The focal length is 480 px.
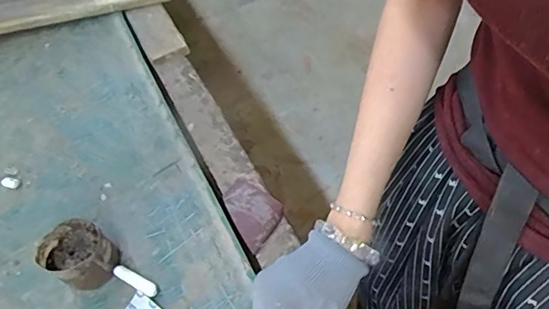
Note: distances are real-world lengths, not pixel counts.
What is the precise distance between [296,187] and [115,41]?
81.7cm

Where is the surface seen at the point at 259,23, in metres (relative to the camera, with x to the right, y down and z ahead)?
(-0.049, -0.491, 1.826)

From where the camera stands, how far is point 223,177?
1.777ft

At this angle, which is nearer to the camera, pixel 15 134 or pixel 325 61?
pixel 15 134

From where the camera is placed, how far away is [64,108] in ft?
2.016

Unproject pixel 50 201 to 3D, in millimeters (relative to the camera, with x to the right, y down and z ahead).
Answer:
(-232, 50, 541)

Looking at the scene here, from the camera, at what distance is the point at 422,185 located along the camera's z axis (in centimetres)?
37.2

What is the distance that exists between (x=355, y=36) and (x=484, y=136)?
1.481 metres

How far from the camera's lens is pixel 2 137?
0.600 meters

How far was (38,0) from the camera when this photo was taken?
27.25 inches

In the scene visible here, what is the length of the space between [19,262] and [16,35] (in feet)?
1.117

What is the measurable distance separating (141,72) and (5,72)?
0.606 ft

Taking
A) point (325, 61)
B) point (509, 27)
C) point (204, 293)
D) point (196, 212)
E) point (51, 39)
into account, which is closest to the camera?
point (509, 27)

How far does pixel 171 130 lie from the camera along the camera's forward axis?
1.810ft

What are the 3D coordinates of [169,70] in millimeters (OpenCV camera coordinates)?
(-131, -108, 644)

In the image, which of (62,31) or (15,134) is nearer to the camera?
(15,134)

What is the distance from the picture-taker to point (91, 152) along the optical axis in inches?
22.36

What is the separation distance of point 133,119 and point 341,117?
1.007 meters

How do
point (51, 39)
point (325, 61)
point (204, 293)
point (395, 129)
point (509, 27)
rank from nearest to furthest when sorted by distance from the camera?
1. point (509, 27)
2. point (395, 129)
3. point (204, 293)
4. point (51, 39)
5. point (325, 61)

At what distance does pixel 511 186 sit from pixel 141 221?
366mm

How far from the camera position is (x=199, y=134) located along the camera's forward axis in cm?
57.9

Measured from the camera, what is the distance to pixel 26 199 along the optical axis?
0.546 metres

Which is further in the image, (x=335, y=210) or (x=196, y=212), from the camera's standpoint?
(x=196, y=212)
